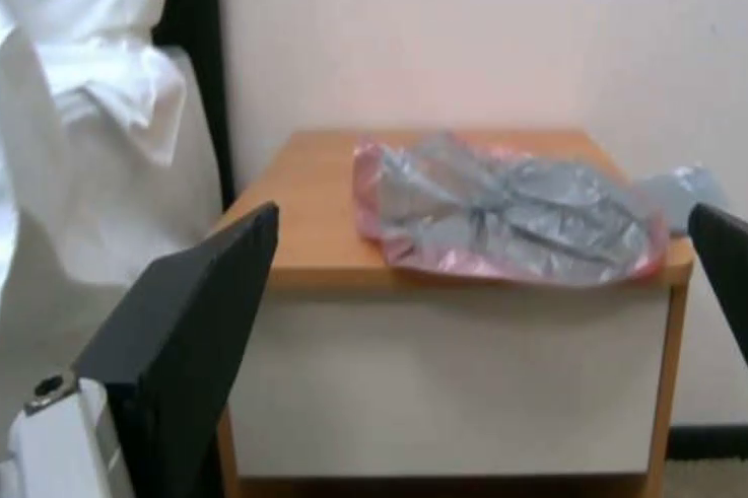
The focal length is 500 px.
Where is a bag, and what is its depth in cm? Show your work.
Location: (510, 216)
Edge pixels: (353, 192), (668, 231)
Size in pixels = √((668 - 353)² + (231 - 192)²) = 317 px
Physical size ≈ 24.8 cm
Distance from the camera = focal length × physical size / size in pixels = 500 × 24.8 / 317 = 39.1 cm
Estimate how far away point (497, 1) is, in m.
0.656
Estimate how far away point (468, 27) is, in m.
0.664
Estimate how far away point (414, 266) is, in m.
0.342
